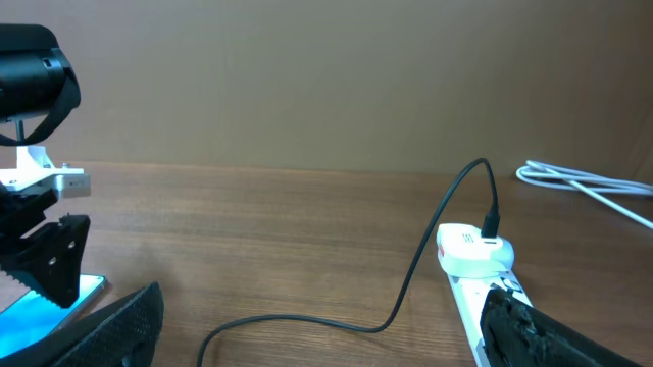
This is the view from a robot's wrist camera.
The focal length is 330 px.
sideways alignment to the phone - 10.8 inches left.
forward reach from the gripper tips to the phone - 6.1 inches.
